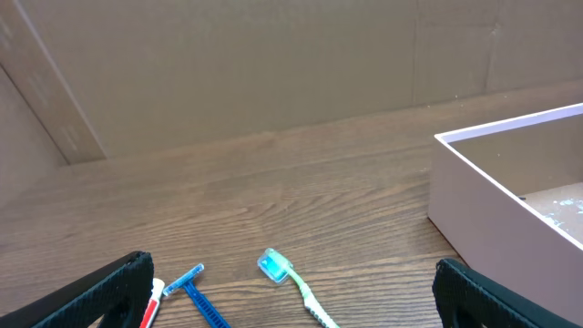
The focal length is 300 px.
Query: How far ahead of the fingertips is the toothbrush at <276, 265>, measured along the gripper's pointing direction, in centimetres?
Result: 15.0 centimetres along the approach axis.
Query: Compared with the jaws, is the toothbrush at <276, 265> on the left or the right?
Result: Going by the photo, left.
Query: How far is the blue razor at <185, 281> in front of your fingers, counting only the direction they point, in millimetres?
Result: Roughly 142 millimetres ahead of the tips.
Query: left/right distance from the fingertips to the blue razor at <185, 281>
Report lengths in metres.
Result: 0.107 metres to the left, more or less.
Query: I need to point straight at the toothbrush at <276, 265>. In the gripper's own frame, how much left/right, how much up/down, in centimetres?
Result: The gripper should go 1.5 centimetres to the left and 14.8 centimetres down.
